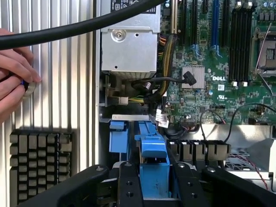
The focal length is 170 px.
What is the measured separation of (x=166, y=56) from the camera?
0.256 m

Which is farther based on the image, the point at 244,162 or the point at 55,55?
the point at 55,55

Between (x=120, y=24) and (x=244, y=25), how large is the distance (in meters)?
0.279

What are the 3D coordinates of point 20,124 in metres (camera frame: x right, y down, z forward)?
(-0.256, 0.041, 0.365)

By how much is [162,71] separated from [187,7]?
16.4 cm

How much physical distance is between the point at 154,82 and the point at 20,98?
26.1 centimetres

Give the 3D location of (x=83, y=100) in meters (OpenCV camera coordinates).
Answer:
(-0.116, -0.011, 0.361)

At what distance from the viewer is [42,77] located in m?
0.360

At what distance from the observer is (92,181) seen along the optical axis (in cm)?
9.1

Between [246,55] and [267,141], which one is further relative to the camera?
[246,55]

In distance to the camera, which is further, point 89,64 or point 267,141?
point 89,64

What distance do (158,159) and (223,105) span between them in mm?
278

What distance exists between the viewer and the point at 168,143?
0.282 m

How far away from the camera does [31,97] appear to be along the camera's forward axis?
364 millimetres

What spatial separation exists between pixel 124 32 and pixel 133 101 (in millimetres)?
110

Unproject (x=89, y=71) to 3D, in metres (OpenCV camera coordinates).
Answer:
(-0.102, -0.072, 0.357)

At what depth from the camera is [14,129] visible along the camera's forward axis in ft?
1.154

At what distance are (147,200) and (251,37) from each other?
1.266ft

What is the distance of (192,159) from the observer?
27.7cm

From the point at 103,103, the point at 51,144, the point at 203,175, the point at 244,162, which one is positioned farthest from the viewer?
the point at 51,144

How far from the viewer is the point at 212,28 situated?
0.334 meters

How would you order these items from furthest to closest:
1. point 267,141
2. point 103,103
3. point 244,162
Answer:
point 244,162 > point 267,141 > point 103,103

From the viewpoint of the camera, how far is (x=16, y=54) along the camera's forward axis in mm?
310
